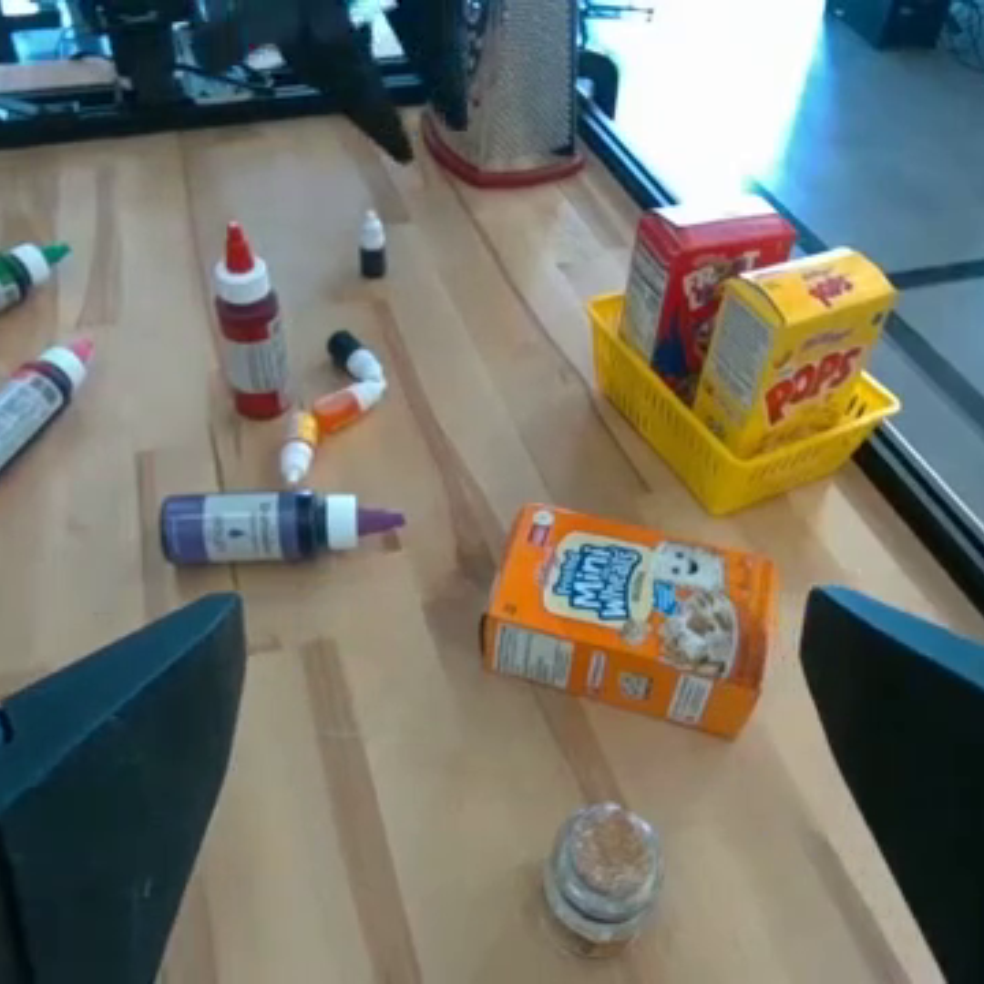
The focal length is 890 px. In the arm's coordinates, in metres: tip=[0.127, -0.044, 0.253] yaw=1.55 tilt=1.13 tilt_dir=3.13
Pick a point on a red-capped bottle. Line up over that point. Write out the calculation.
Red-capped bottle: at (244, 299)
Where the gripper would land: below the picture
Gap right in the picture ≈ -0.130 m
Gap up in the picture ≈ 0.335 m
Picture right, in the arm's axes = (cos(yaw), sin(yaw)) = (cos(1.55), sin(1.55)) = (0.021, 1.000)
Picture up, in the arm's axes = (-sin(yaw), cos(yaw)) = (-1.000, 0.021)
Move = gap right · picture right + gap up · picture up = -0.130 · (0.021, 1.000) + 0.335 · (-1.000, 0.021) = (-0.338, -0.123) m
New position = tip + move = (0.127, -0.044) + (-0.338, -0.123) = (-0.211, -0.167) m
Length of the move = √((-0.338)² + (-0.123)²) = 0.360 m
Lined up before moving (within 0.02 m)? 0.360 ≥ 0.02, so no
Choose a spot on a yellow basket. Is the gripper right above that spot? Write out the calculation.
Yellow basket: at (731, 479)
Where the gripper would land: below the picture
Gap right in the picture ≈ 0.125 m
Gap up in the picture ≈ 0.260 m
Picture right, in the arm's axes = (cos(yaw), sin(yaw)) = (cos(1.55), sin(1.55)) = (0.021, 1.000)
Picture up, in the arm's axes = (-sin(yaw), cos(yaw)) = (-1.000, 0.021)
Move = gap right · picture right + gap up · picture up = 0.125 · (0.021, 1.000) + 0.260 · (-1.000, 0.021) = (-0.257, 0.130) m
New position = tip + move = (0.127, -0.044) + (-0.257, 0.130) = (-0.130, 0.086) m
Length of the move = √((-0.257)² + 0.130²) = 0.288 m
Lined up (within 0.02 m)? 0.288 ≥ 0.02, so no
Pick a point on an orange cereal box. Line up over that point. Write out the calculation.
Orange cereal box: at (635, 610)
Where the gripper would land: below the picture
Gap right in the picture ≈ 0.062 m
Gap up in the picture ≈ 0.169 m
Picture right, in the arm's axes = (cos(yaw), sin(yaw)) = (cos(1.55), sin(1.55)) = (0.021, 1.000)
Picture up, in the arm's axes = (-sin(yaw), cos(yaw)) = (-1.000, 0.021)
Move = gap right · picture right + gap up · picture up = 0.062 · (0.021, 1.000) + 0.169 · (-1.000, 0.021) = (-0.168, 0.066) m
New position = tip + move = (0.127, -0.044) + (-0.168, 0.066) = (-0.041, 0.022) m
Length of the move = √((-0.168)² + 0.066²) = 0.180 m
Lined up before moving (within 0.02 m)? 0.180 ≥ 0.02, so no
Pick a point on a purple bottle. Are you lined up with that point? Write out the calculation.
Purple bottle: at (228, 528)
Where the gripper would land: below the picture
Gap right in the picture ≈ -0.129 m
Gap up in the picture ≈ 0.222 m
Picture right, in the arm's axes = (cos(yaw), sin(yaw)) = (cos(1.55), sin(1.55)) = (0.021, 1.000)
Picture up, in the arm's axes = (-sin(yaw), cos(yaw)) = (-1.000, 0.021)
Move = gap right · picture right + gap up · picture up = -0.129 · (0.021, 1.000) + 0.222 · (-1.000, 0.021) = (-0.225, -0.124) m
New position = tip + move = (0.127, -0.044) + (-0.225, -0.124) = (-0.098, -0.168) m
Length of the move = √((-0.225)² + (-0.124)²) = 0.257 m
Lined up (within 0.02 m)? 0.257 ≥ 0.02, so no
